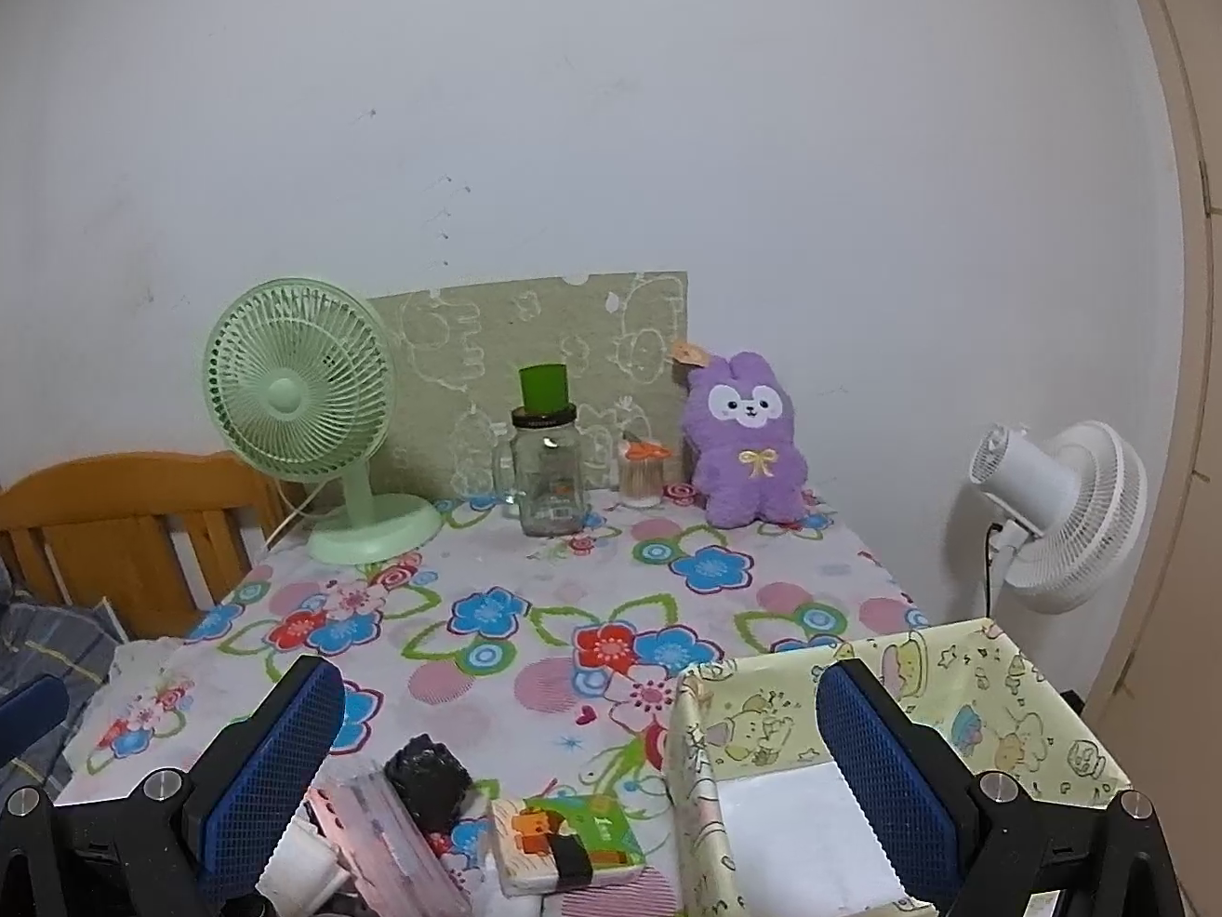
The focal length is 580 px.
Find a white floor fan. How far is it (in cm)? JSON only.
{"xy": [1057, 513], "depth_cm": 58.1}
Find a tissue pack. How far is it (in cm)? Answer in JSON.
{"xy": [565, 834], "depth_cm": 25.5}
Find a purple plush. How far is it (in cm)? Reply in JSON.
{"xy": [749, 445], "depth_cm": 62.9}
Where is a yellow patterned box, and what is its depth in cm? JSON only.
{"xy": [705, 790], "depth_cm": 20.2}
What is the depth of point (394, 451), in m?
0.77
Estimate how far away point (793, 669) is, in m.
0.27
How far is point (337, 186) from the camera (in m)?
0.63
